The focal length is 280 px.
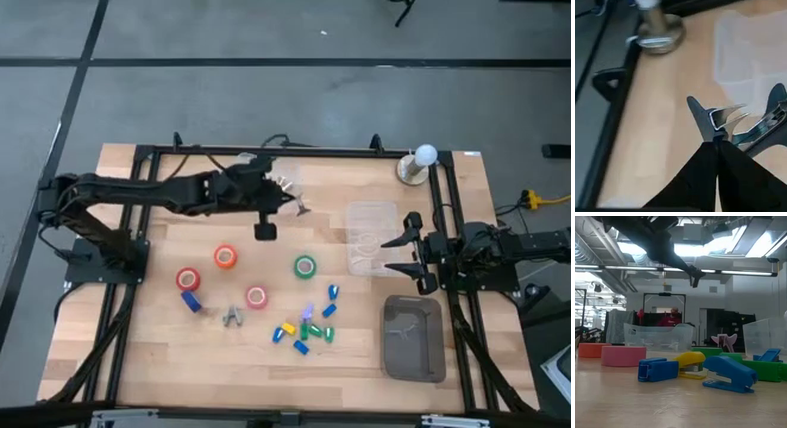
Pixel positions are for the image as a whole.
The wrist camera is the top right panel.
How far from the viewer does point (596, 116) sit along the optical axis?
1882 mm

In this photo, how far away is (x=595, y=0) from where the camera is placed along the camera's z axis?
8.679ft

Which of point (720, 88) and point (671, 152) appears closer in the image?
point (671, 152)

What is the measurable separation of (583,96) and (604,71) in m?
1.670

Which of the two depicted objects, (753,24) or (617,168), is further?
(753,24)

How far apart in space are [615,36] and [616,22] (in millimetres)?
227

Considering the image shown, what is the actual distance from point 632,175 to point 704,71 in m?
0.198

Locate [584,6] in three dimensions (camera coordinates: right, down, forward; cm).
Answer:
(-105.7, -109.7, 305.2)

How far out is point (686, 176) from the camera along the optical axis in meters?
0.074

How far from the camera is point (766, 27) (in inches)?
17.69

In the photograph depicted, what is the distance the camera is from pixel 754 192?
0.065 meters

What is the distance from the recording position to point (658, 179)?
1.219 ft

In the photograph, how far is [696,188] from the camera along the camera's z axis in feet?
0.219

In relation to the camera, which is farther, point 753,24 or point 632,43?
point 632,43

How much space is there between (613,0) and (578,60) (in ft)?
2.379

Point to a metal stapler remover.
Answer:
(759, 122)

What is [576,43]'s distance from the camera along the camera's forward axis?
2626 mm

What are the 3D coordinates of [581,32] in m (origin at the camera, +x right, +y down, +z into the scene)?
(-0.972, -0.716, 2.716)
